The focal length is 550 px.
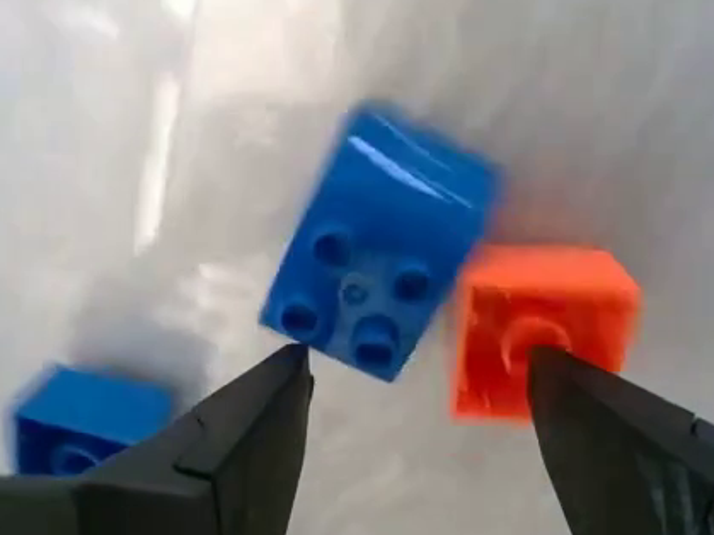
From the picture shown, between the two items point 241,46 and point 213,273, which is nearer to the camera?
point 241,46

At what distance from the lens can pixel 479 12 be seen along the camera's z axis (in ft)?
0.339

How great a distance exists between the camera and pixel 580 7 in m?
0.102

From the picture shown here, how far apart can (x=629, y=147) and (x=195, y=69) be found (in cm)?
8.9

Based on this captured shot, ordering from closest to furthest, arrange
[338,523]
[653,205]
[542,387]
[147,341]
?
[542,387], [653,205], [147,341], [338,523]

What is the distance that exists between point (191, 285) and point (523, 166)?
0.080 meters

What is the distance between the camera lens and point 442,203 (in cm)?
9.8

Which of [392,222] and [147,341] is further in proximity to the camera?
[147,341]

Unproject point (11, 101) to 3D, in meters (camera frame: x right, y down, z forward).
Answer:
(-0.073, -0.035, 0.116)

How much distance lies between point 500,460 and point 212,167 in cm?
10.5

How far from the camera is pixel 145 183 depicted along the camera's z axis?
0.398ft

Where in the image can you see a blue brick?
(382, 242)

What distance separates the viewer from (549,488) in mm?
149

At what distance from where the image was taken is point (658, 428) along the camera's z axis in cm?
6.8

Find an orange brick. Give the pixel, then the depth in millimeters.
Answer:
[546,327], 101 millimeters

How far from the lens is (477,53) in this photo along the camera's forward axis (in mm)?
106

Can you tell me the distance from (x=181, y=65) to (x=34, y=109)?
0.034 m

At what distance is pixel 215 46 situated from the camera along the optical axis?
0.357ft

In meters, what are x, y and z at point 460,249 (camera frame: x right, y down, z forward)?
(0.019, -0.003, 0.101)
